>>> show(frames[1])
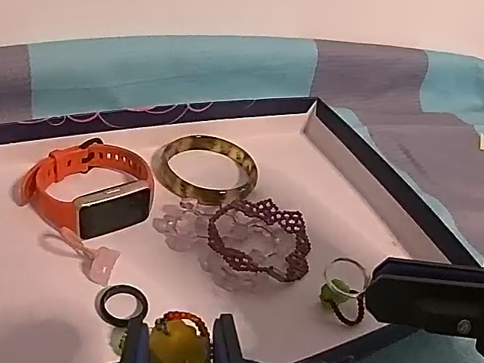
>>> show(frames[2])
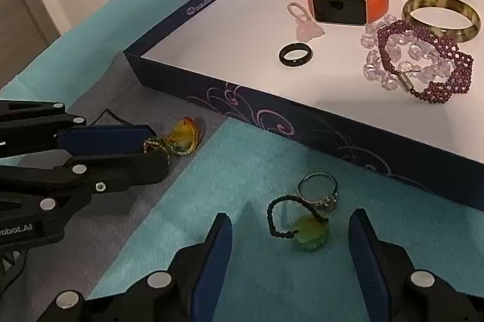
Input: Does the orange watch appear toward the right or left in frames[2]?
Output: right
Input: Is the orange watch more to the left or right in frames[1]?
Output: left
